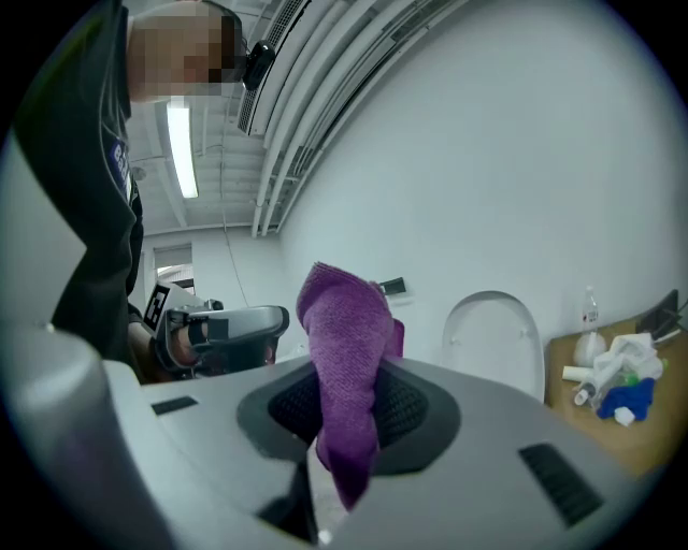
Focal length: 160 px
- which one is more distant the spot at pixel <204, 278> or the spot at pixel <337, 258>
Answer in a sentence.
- Looking at the spot at pixel <204, 278> and the spot at pixel <337, 258>, the one further back is the spot at pixel <204, 278>.
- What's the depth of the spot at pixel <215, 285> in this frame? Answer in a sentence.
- The estimated depth of the spot at pixel <215, 285> from the camera is 6.9 feet.
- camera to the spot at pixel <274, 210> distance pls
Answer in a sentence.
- The estimated depth of the spot at pixel <274, 210> from the camera is 8.2 feet.
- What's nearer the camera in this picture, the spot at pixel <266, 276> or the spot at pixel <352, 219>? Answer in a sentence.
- Out of the spot at pixel <266, 276> and the spot at pixel <352, 219>, closest to the camera is the spot at pixel <352, 219>.
